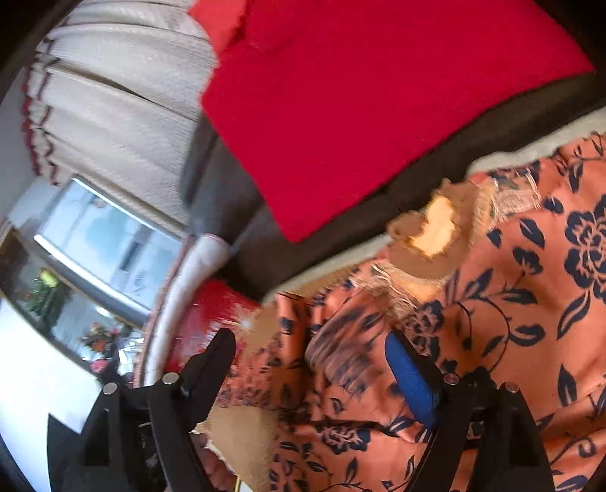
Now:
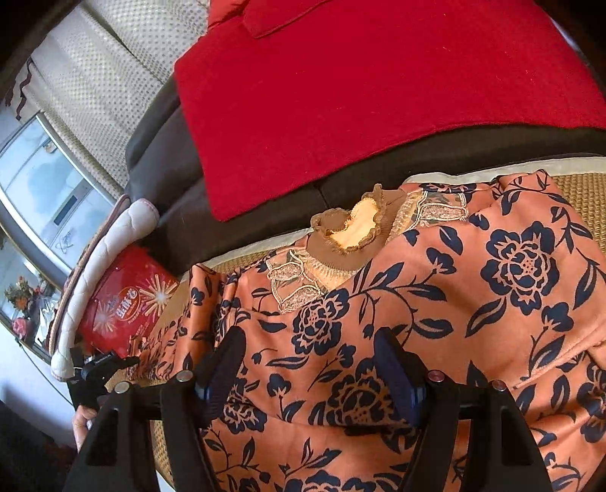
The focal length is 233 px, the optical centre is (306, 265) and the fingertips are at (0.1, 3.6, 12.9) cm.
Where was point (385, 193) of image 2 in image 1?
[455, 188]
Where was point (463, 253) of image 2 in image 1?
[545, 247]
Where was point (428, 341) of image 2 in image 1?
[524, 350]
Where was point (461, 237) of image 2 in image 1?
[541, 228]
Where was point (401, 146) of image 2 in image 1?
[456, 133]
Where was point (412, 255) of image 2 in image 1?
[499, 258]
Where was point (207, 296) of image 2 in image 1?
[297, 323]
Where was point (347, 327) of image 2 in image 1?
[445, 341]
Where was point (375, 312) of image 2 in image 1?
[472, 324]
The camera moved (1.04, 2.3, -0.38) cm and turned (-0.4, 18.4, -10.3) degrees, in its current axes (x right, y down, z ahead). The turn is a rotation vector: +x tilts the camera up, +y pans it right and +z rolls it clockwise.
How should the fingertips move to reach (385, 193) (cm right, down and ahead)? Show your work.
Same point in image 1: (455, 188)
Lens distortion: too large to triangulate
Depth by eye: about 25.8 cm
Right of the camera: about 9.5 cm
Down from the camera: about -8.7 cm
From the fingertips = (right, down, depth) - fingertips = (9.5, -8.7, 25.8) - (0.1, 3.6, 12.9) = (9.4, -12.3, 12.9) cm
Between the fingers? no
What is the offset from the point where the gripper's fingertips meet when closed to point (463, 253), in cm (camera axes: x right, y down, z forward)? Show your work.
Same point in image 1: (545, 247)
Lens distortion: too large to triangulate
Depth by eye: about 15.1 cm
Right of the camera: about 12.2 cm
Down from the camera: about -1.0 cm
From the fingertips = (right, down, depth) - fingertips = (12.2, -1.0, 15.1) - (0.1, 3.6, 12.9) = (12.1, -4.6, 2.2) cm
Between the fingers? no
